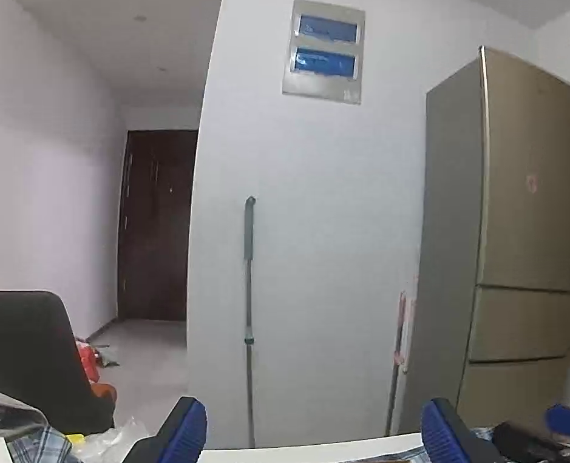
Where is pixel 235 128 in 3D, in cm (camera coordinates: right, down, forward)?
(-19.8, -41.6, 145.7)

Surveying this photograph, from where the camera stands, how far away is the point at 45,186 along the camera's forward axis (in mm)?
2298

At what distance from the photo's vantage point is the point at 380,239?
1.501 m

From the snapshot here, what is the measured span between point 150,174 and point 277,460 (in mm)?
3921

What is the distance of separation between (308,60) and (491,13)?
113.3 cm

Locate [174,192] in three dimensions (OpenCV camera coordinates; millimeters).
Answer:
(-1202, -453, 3963)

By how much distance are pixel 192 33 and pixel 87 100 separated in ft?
3.832

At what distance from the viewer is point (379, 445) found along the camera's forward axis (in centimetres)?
51.7

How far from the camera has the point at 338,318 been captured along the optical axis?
4.841 feet

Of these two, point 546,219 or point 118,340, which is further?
point 118,340

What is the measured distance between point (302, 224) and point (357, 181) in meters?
0.288

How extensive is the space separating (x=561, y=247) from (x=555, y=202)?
16.1cm

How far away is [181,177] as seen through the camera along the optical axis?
13.027ft

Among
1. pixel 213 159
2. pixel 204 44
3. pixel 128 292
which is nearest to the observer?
pixel 213 159

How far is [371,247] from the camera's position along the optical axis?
1496 millimetres

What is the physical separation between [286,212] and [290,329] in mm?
466

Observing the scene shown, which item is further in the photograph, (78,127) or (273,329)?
(78,127)

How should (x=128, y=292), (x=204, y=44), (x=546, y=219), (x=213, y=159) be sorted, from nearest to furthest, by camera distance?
(x=546, y=219)
(x=213, y=159)
(x=204, y=44)
(x=128, y=292)

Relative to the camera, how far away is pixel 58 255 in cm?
254.9

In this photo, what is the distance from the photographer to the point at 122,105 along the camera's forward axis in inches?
145.05

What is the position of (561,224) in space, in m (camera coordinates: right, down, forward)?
(0.957, -0.072, 1.049)

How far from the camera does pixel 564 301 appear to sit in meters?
1.053

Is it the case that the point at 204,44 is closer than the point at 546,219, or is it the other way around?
the point at 546,219
